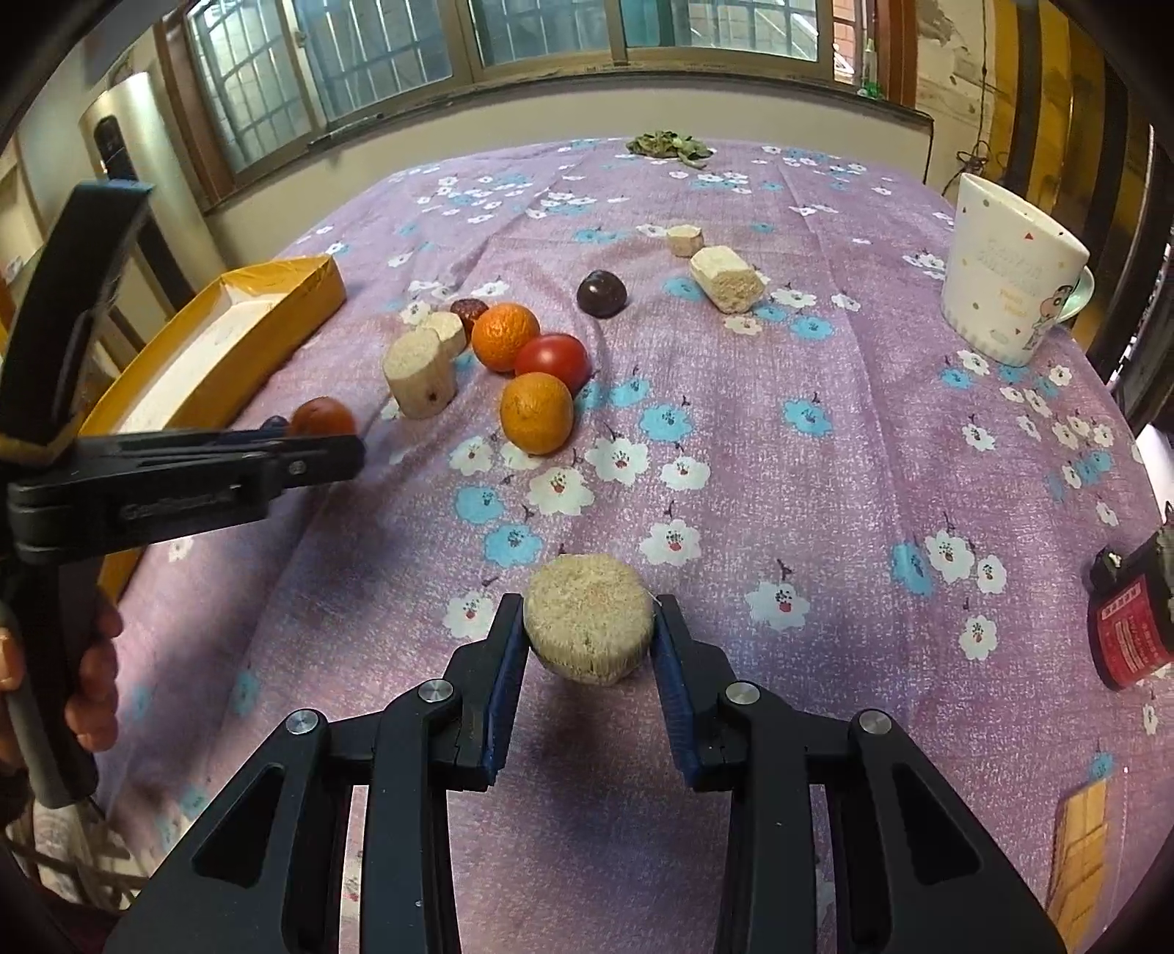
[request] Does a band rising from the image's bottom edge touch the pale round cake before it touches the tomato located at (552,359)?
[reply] yes
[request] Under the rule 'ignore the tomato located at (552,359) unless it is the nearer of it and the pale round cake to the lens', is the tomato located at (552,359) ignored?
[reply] yes
